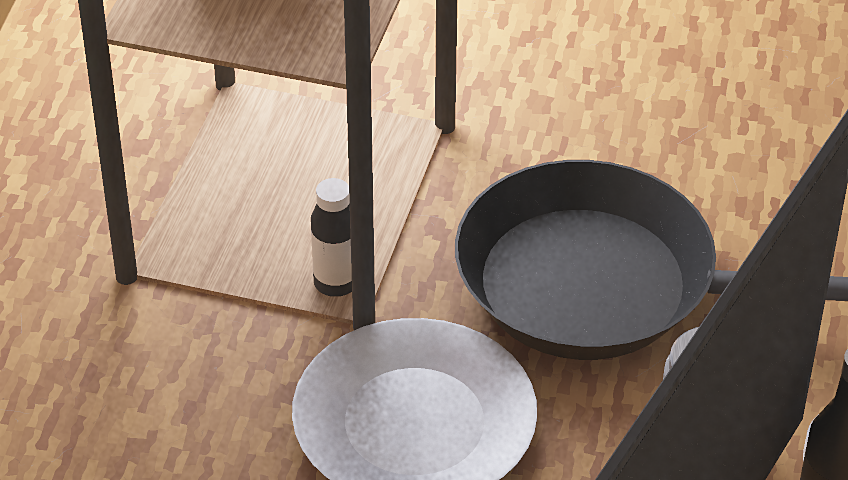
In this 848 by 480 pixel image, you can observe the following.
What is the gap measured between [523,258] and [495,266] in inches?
1.12

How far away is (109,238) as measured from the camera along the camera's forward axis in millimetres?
2139

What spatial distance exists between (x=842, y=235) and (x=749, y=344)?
0.603 metres

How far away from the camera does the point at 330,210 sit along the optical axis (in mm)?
2008

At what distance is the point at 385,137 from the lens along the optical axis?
223.1cm

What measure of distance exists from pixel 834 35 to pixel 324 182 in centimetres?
63.7

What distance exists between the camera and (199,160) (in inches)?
86.90

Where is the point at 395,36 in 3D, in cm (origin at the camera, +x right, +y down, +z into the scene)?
(-3.0, -21.2, 234.8)

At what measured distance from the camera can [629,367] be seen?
2027 mm

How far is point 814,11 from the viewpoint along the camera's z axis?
237.9 centimetres

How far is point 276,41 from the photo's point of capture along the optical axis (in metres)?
1.892

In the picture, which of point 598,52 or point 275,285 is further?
point 598,52

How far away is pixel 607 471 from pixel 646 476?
0.266ft

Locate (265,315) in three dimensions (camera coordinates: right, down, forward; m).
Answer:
(-0.146, 0.069, 2.070)

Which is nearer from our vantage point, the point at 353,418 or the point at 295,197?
the point at 353,418

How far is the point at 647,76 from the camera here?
2.305 m

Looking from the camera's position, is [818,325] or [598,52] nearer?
[818,325]
